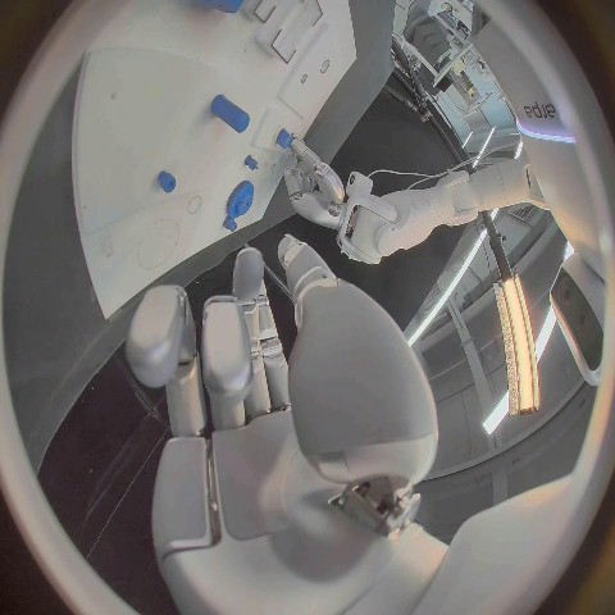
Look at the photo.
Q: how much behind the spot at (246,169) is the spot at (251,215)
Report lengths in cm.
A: Just about 14.9 cm.
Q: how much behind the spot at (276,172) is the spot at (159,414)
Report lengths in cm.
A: Just about 21.7 cm.
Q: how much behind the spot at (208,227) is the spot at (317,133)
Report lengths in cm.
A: Just about 10.3 cm.
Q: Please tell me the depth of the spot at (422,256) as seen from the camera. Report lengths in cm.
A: Close to 90.3 cm.
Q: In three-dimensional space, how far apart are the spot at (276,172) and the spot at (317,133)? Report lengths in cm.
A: The distance is about 15.7 cm.
